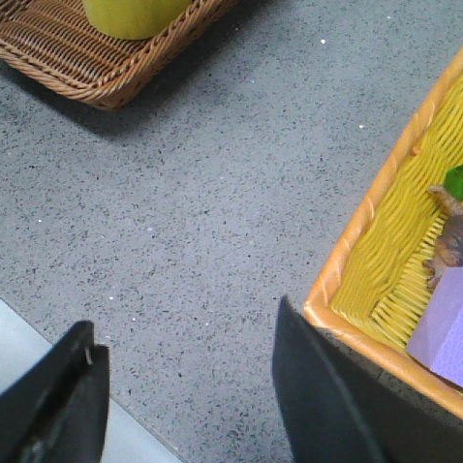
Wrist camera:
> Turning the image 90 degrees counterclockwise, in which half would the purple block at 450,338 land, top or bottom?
Top
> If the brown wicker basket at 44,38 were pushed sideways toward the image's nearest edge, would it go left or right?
Left
